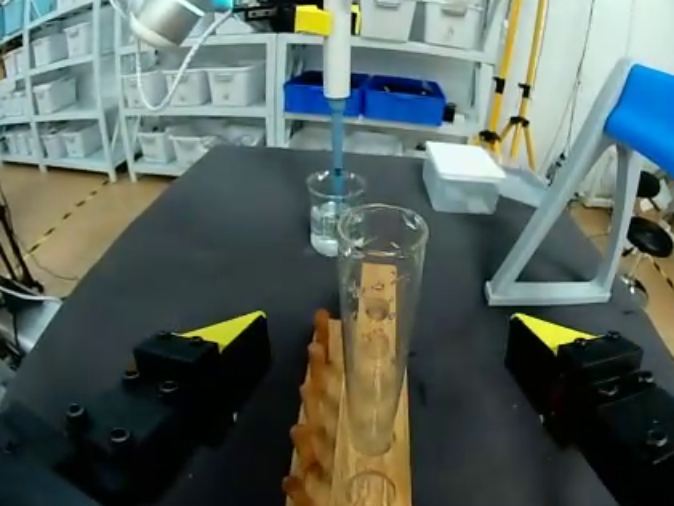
**Question:** Give me the difference in range between point (509, 109) and the white box at (465, 178), the first being farther.
**Answer:** about 148.8 centimeters

**Question:** From the camera, how far is point (402, 80)?
**Answer:** about 193.7 centimeters

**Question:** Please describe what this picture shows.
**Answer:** A robotic gripper with yellow-tipped jaws faces a clear glass tube in a wooden rack on a dark table, with a glass beaker and shelves of storage bins behind it.

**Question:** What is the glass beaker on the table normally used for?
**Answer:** It is normally used for holding, mixing or heating liquids.

**Question:** Please tell me the depth of point (647, 221) as seen from the camera.
**Answer:** about 117.7 centimeters

